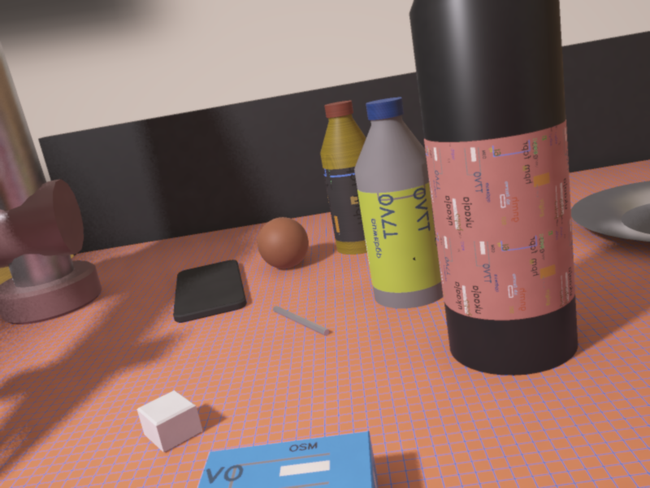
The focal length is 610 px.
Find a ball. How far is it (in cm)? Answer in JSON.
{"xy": [283, 242], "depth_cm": 65.3}
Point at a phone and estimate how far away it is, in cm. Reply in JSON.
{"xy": [208, 291], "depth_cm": 63.1}
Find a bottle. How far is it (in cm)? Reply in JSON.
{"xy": [397, 211], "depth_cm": 50.2}
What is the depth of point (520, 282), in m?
0.379
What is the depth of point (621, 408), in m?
0.348
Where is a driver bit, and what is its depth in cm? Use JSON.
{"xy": [301, 320], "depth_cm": 52.9}
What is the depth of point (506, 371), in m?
0.400
